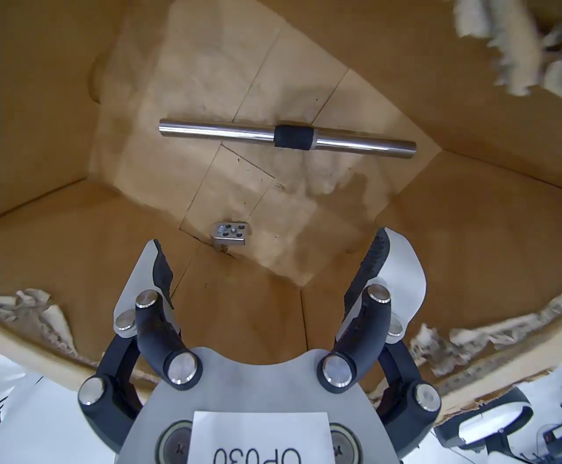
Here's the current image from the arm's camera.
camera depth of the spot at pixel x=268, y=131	37.1 centimetres
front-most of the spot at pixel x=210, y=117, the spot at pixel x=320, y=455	The spot at pixel x=320, y=455
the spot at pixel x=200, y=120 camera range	38.7 centimetres
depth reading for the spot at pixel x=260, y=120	38.3 centimetres
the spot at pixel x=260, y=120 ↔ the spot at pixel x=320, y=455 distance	41.8 centimetres
